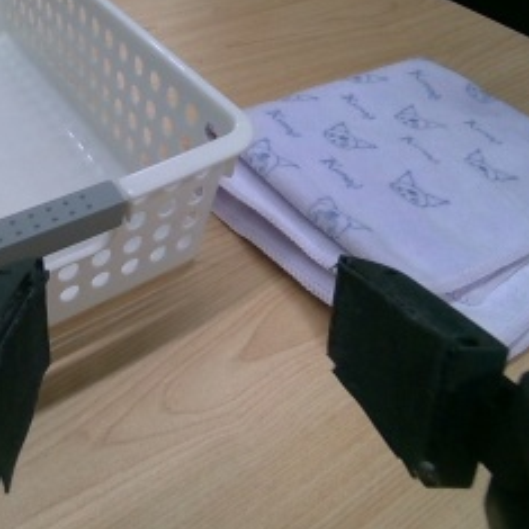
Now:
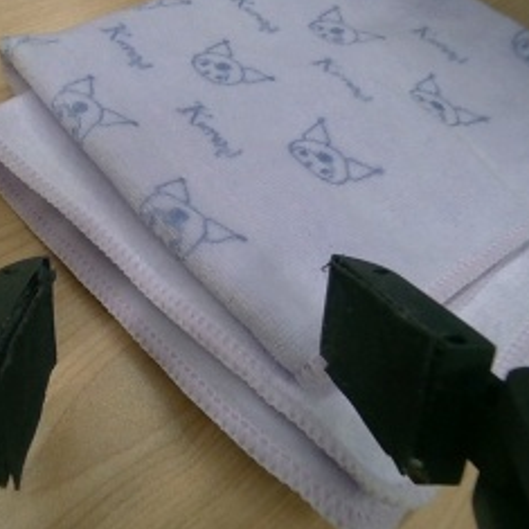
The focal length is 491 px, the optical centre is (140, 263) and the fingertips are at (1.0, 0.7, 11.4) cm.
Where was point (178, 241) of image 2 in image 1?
[334, 227]
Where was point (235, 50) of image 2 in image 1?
[349, 129]
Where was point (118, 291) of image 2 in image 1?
[290, 258]
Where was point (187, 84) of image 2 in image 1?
[324, 146]
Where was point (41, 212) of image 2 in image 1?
[237, 215]
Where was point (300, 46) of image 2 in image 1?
[390, 128]
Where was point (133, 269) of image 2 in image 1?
[304, 243]
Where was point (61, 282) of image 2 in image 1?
[248, 257]
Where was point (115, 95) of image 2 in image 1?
[283, 150]
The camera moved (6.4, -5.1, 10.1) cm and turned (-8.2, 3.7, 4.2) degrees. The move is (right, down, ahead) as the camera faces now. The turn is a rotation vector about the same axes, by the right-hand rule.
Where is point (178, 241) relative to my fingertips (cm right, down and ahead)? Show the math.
In image 1: (334, 227)
Lens distortion: small
Without the rotation = (334, 227) rotated by (8.2, -3.7, -4.2) degrees = (296, 144)
Parallax in x = 296 - 178 = 118 px
Pixels from centre = 296 - 140 = 156 px
Depth = (focal length · move right - pixels from centre · move ahead) / parallax = (491 · 6.4 - 156 · 10.1) / 118 = (3142.4 - 1575.6) / 118 = 1566.8 / 118 = 13.3 cm
Right of the camera = (x - centre x) · depth / focal length = (178 - 140) · 13.3 / 491 = 1.0 cm
Down from the camera = (y - centre y) · depth / focal length = (241 - 263) · 13.3 / 491 = -0.6 cm
Offset = (right, down, depth) - fingertips = (1.0, -0.6, 13.3) - (1.0, 0.7, 11.4) = (0.0, -1.3, 1.9) cm
Between the fingers? no
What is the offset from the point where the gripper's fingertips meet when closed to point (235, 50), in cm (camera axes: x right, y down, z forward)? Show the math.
In image 1: (349, 129)
Lens distortion: small
Without the rotation = (349, 129) rotated by (8.2, -3.7, -4.2) degrees = (309, 40)
Parallax in x = 309 - 235 = 74 px
Pixels from centre = 309 - 140 = 169 px
Depth = (focal length · move right - pixels from centre · move ahead) / parallax = (491 · 6.4 - 169 · 10.1) / 74 = (3142.4 - 1706.9) / 74 = 1435.5 / 74 = 19.4 cm
Right of the camera = (x - centre x) · depth / focal length = (235 - 140) · 19.4 / 491 = 3.8 cm
Down from the camera = (y - centre y) · depth / focal length = (50 - 263) · 19.4 / 491 = -8.4 cm
Offset = (right, down, depth) - fingertips = (3.8, -8.4, 19.4) - (1.0, 0.7, 11.4) = (2.8, -9.1, 8.0) cm
Between the fingers? no
